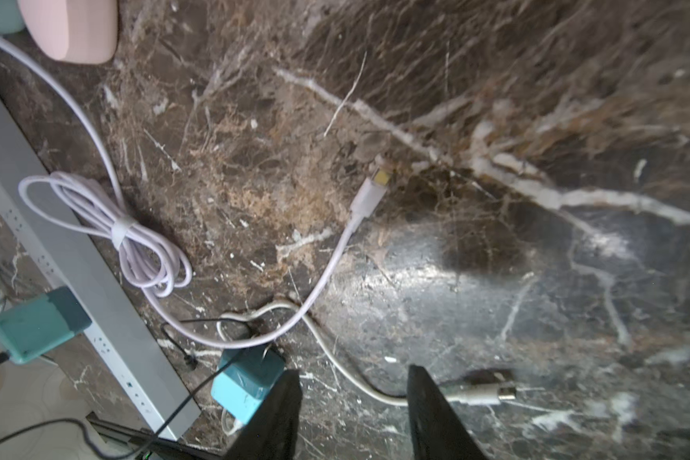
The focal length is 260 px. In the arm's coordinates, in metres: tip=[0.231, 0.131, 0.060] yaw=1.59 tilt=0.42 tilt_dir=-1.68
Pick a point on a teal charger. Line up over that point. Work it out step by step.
Teal charger: pixel (240, 389)
Spot straight below the gripper: (394, 297)
Offset right in the image ≈ -0.095 m
Offset up in the image ≈ -0.081 m
Image right, in the arm's axes = (cos(yaw), sin(yaw)) = (cos(1.59), sin(1.59)) = (-0.019, 1.000)
Image up, in the arm's axes = (-sin(yaw), cos(yaw)) = (-1.000, -0.019)
Move = offset right × image right + offset up × image up = -0.095 × (-0.019, 1.000) + (-0.081) × (-1.000, -0.019) = (0.083, -0.093) m
Goal = tip + move = (0.231, 0.131) + (0.083, -0.093) = (0.314, 0.038) m
Distance to move = √(0.083² + (-0.093)²) = 0.125 m
Lined up already (within 0.02 m)? 0.125 ≥ 0.02, so no
